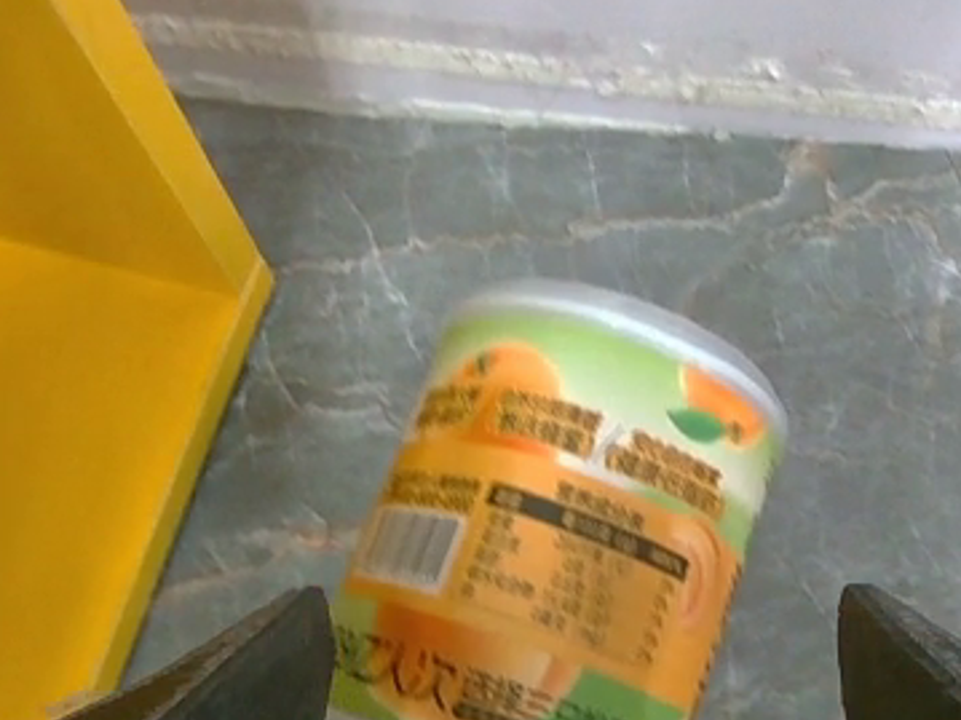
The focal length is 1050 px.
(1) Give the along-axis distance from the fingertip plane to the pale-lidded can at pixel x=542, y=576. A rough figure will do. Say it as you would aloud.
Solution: two centimetres
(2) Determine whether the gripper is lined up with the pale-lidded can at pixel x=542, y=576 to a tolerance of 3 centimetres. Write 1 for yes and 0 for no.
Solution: 1
